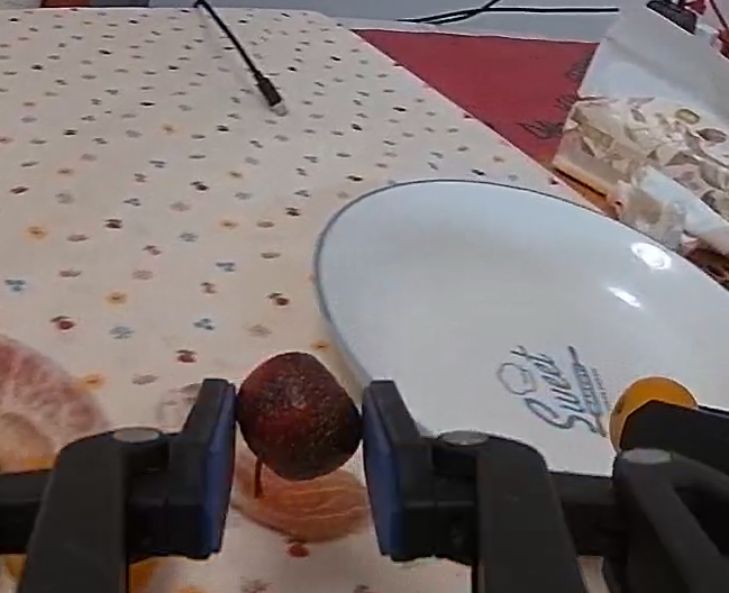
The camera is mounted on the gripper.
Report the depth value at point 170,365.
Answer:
0.290 metres
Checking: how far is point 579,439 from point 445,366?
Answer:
0.059 metres
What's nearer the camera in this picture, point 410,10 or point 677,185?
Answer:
point 677,185
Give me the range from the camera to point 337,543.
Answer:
0.246 metres
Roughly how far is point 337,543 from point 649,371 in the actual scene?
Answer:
0.176 metres
